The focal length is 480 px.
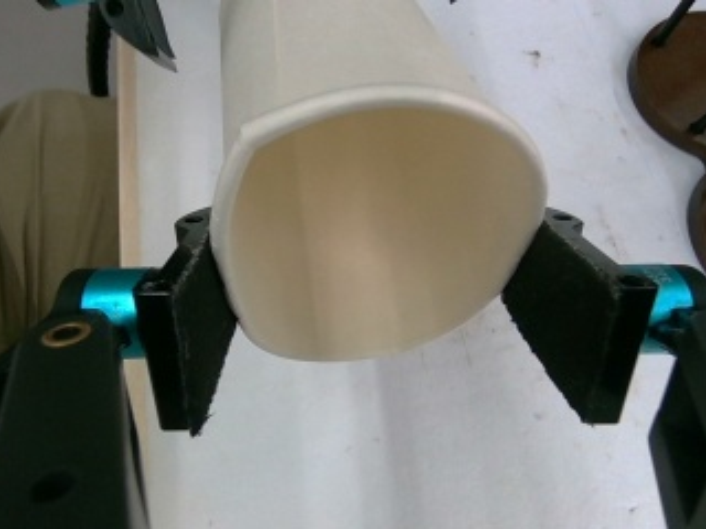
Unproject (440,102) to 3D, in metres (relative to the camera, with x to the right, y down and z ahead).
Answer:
(0.013, -0.024, 0.072)

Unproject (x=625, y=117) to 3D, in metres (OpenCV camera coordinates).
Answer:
(0.167, -0.090, 0.300)

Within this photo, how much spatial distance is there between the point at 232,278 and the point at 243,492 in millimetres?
173

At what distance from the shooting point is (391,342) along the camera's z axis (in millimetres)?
117

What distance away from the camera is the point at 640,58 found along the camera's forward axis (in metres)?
0.303

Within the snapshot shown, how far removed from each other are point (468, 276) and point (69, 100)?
16.73 inches

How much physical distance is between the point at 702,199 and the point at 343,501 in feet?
0.823

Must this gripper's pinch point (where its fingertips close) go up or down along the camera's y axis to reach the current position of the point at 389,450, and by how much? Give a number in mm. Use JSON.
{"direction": "down", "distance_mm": 83}

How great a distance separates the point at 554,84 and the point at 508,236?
0.256 metres

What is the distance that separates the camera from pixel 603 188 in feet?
0.927

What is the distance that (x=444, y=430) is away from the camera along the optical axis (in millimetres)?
235

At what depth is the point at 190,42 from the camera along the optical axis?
313mm

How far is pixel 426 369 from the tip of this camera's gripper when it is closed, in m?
0.144

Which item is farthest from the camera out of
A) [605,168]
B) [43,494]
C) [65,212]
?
[65,212]

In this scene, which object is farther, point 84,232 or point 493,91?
point 84,232

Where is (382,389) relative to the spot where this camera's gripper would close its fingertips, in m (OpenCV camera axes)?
(0.010, 0.056, 0.128)

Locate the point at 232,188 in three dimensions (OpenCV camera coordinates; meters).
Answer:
(-0.019, -0.012, 0.076)

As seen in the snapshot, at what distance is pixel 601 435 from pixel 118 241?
1.143ft

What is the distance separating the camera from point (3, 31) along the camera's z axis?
1.127 meters

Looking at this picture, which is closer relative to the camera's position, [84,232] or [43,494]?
[43,494]

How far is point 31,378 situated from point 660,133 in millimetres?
340

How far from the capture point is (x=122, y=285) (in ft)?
0.265

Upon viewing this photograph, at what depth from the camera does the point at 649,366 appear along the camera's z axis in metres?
0.248

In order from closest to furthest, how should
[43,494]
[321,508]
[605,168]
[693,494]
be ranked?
[43,494]
[693,494]
[321,508]
[605,168]

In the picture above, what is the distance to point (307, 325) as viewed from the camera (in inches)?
4.20

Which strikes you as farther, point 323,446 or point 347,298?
point 323,446

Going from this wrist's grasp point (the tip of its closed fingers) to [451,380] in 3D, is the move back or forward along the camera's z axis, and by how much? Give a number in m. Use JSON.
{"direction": "forward", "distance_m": 0.131}
